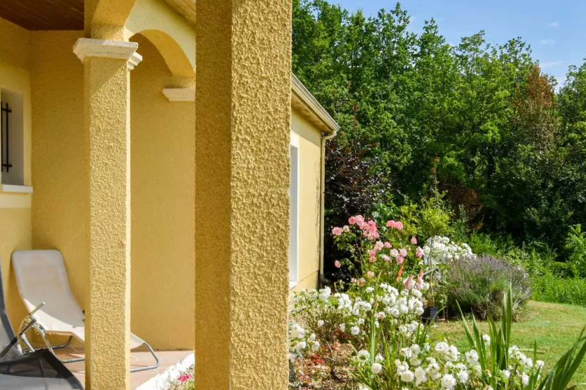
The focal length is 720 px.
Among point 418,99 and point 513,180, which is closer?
point 513,180

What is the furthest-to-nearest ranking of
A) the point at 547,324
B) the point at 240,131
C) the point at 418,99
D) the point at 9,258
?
the point at 418,99
the point at 547,324
the point at 9,258
the point at 240,131

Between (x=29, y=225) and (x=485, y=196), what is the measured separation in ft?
54.9

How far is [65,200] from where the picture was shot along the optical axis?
282 inches

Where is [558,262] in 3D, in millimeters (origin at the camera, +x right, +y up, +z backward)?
(6634, -1689, -17526)

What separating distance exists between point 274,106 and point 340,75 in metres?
24.9

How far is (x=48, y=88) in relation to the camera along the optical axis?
23.5 feet

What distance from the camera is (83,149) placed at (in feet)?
22.8

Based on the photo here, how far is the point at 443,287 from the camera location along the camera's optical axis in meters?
9.72

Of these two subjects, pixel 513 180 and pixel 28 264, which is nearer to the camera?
pixel 28 264

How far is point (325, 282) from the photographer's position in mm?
14607

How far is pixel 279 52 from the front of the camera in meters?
2.79

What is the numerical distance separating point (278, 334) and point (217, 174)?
0.67 meters

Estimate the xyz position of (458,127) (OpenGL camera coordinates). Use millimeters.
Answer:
(5627, 2273, -24308)

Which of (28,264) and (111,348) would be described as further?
(28,264)

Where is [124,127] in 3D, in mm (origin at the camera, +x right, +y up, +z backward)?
(-1159, 458, -5086)

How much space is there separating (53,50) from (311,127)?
6002 millimetres

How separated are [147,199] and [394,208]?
11.4 metres

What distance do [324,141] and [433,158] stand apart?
948 centimetres

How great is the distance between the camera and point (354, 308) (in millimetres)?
5676

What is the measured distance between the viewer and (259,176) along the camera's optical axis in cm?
277

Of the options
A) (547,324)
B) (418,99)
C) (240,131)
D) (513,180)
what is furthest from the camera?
(418,99)

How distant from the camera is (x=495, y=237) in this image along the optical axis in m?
20.1
